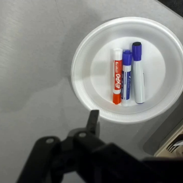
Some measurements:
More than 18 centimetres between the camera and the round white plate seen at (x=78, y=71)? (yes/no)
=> Yes
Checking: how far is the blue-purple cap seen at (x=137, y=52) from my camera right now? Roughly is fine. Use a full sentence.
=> The blue-purple cap seen at (x=137, y=52) sits 34 centimetres from the camera.
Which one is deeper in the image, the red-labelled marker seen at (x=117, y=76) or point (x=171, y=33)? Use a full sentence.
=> Of point (x=171, y=33) and the red-labelled marker seen at (x=117, y=76), the more remote from the camera is the red-labelled marker seen at (x=117, y=76).
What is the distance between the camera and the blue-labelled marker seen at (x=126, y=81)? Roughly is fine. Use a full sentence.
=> Relative to the camera, the blue-labelled marker seen at (x=126, y=81) sits at a depth of 37 centimetres.
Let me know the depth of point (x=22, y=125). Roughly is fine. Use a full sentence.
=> Point (x=22, y=125) has a depth from the camera of 48 centimetres.
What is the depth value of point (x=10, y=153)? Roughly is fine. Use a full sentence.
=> In this image, the depth of point (x=10, y=153) is roughly 53 centimetres.
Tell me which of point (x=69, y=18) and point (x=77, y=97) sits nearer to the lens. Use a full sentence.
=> Between point (x=77, y=97) and point (x=69, y=18), the nearer to the camera turns out to be point (x=69, y=18).
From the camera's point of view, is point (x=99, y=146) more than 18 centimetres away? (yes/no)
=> No
